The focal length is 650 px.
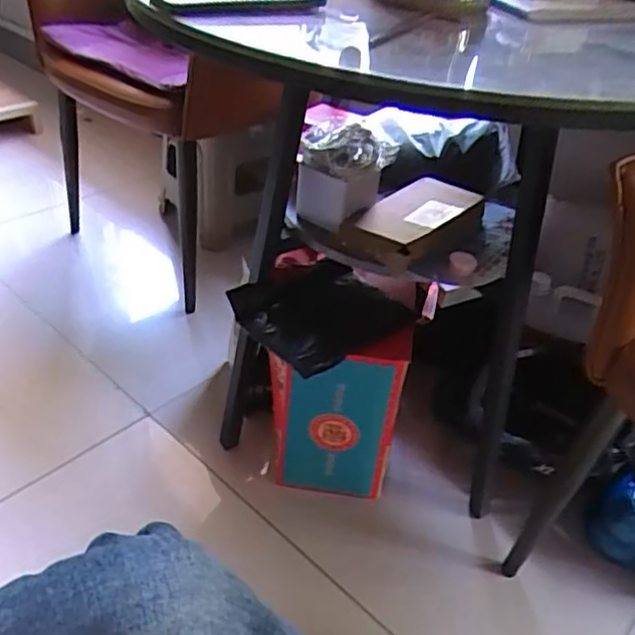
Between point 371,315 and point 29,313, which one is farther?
point 29,313

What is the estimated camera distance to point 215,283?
1.425m

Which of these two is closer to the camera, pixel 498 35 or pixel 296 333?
pixel 498 35

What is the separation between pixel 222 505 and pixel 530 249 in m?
0.598

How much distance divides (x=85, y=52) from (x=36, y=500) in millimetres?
787

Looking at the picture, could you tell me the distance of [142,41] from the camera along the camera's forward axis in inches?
44.23

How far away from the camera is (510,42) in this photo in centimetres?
76.3

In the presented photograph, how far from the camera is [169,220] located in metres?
1.642

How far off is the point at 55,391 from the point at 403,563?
0.709 m

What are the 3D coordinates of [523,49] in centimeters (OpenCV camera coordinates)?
(25.1, -32.5, 78.5)

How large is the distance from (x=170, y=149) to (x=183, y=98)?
0.461 m

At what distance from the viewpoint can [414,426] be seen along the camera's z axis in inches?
46.17

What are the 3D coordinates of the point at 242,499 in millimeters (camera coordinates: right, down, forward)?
(-118, 288, 1022)

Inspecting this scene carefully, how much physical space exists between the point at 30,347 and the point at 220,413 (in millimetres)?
450

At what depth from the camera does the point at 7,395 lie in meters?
1.229

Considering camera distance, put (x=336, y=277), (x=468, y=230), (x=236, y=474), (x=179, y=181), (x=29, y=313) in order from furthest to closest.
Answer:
1. (x=179, y=181)
2. (x=29, y=313)
3. (x=236, y=474)
4. (x=336, y=277)
5. (x=468, y=230)

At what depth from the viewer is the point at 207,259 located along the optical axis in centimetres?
151.8

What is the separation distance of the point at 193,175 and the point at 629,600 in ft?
4.072

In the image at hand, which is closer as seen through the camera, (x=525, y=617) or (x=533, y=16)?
(x=533, y=16)

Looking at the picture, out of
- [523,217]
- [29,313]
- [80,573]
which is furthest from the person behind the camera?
[29,313]

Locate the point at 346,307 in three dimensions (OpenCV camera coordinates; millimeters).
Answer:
(40, -13, 898)

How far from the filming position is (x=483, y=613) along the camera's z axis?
2.925 ft

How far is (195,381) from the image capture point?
1.190m
